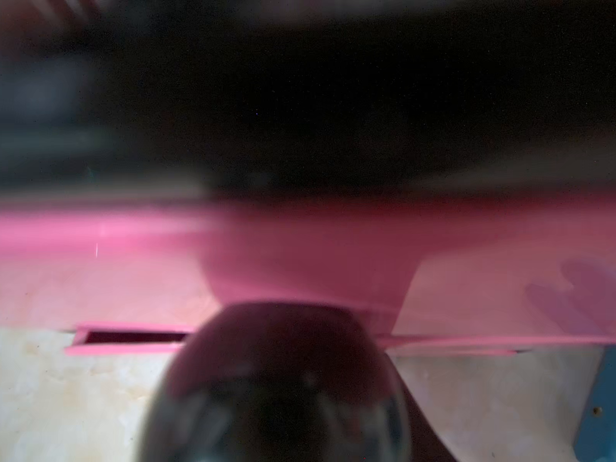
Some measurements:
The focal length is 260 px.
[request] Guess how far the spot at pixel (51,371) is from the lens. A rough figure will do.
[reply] 21 centimeters
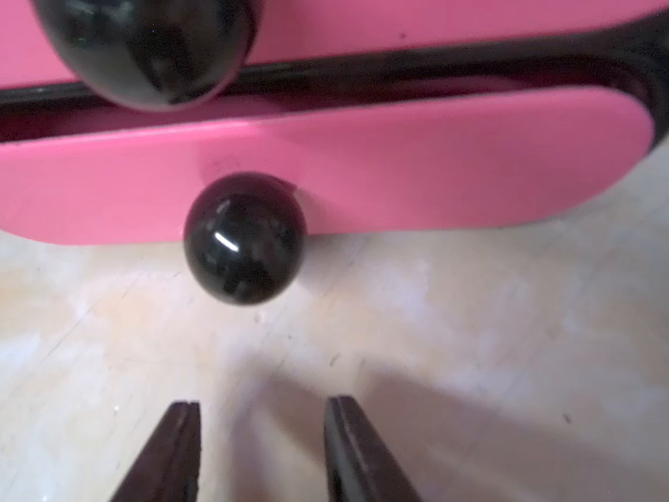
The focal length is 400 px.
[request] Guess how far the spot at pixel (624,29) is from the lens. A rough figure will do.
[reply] 7 centimeters
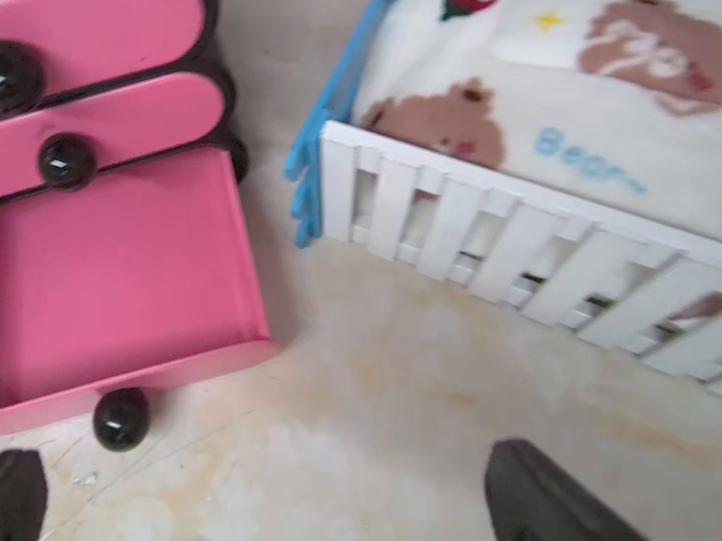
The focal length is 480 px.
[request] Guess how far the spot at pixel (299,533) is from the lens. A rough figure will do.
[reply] 26 centimeters
